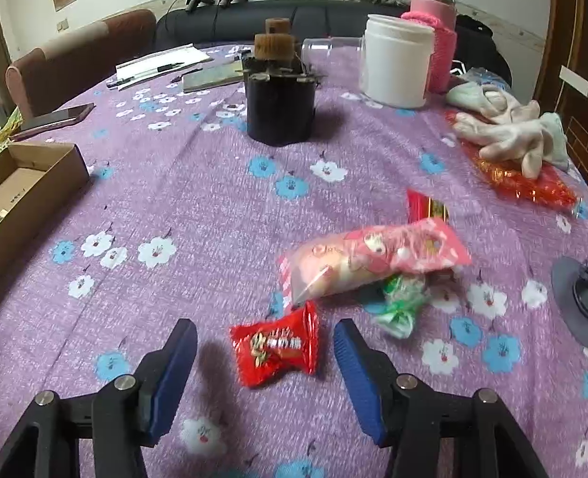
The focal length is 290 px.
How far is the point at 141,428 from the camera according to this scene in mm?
56

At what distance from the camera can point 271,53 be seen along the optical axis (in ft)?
0.658

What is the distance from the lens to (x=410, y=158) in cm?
20.7

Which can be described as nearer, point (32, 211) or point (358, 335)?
point (358, 335)

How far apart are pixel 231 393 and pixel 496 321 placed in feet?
0.474

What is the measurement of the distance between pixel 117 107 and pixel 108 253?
1.008ft

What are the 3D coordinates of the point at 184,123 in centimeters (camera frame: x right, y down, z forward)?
(-11.2, -12.2, 27.1)

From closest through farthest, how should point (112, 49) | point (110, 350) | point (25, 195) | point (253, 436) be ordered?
point (253, 436) → point (110, 350) → point (25, 195) → point (112, 49)

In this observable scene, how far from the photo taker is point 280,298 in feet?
0.468

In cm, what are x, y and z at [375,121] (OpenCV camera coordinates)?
(7.5, -10.6, 24.2)

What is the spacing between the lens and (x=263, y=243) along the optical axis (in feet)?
0.545

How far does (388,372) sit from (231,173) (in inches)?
6.81

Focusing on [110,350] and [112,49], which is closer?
[110,350]

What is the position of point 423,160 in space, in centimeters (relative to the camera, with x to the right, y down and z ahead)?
(9.9, -5.9, 19.9)

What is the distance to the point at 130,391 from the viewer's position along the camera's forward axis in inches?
2.52

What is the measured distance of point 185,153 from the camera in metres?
0.228

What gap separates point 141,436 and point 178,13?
1792 mm

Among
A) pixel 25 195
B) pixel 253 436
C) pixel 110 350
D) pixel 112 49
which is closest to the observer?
pixel 253 436

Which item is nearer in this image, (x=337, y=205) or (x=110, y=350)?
(x=110, y=350)

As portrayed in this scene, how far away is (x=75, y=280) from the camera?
14.5 cm

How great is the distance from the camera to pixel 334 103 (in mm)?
267

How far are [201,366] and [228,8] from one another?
1.595 metres

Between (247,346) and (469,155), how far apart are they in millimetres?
251
